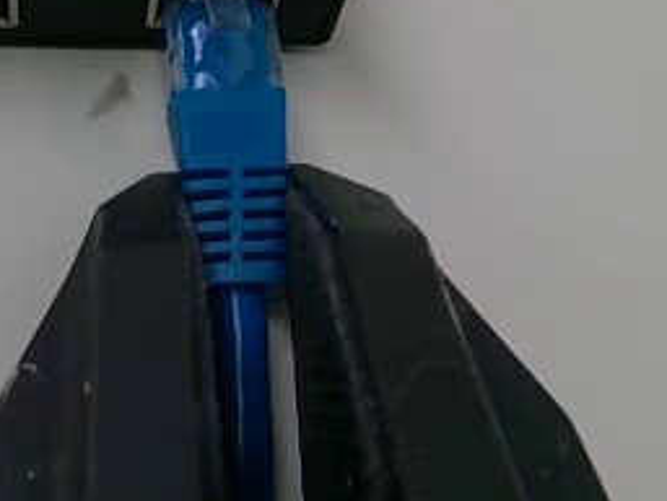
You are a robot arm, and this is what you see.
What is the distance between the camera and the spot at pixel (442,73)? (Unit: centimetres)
12.0
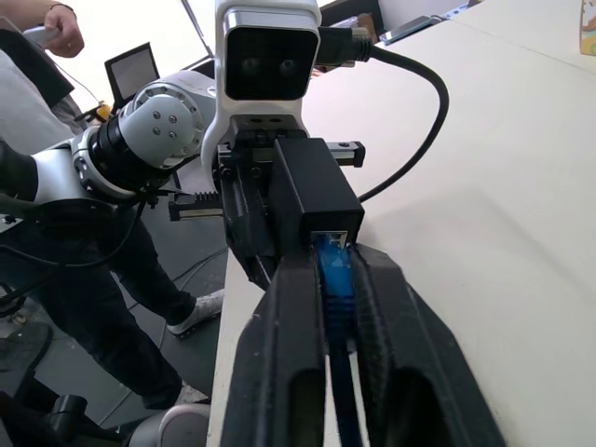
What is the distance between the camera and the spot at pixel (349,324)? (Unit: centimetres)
8.1
